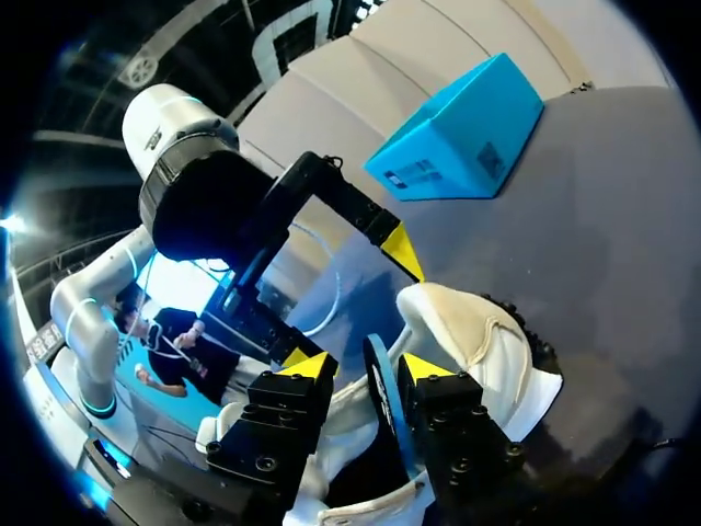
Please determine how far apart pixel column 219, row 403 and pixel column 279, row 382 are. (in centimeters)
148.2 cm
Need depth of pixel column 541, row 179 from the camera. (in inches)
8.6 in
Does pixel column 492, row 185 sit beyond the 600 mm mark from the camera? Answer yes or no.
no
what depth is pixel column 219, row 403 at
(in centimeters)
101.5 cm
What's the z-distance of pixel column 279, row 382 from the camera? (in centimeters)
8.1 cm
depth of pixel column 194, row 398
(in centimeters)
150.2 cm
